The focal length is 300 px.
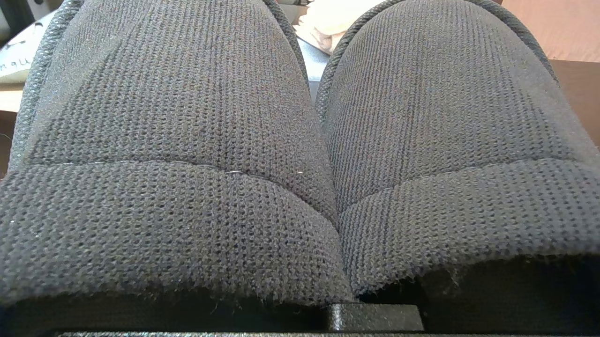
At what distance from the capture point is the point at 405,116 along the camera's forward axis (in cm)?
8.7

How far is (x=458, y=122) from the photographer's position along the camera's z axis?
81 mm

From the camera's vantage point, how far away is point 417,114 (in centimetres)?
8.6

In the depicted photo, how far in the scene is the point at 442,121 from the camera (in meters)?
0.082

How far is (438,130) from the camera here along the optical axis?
3.20 inches
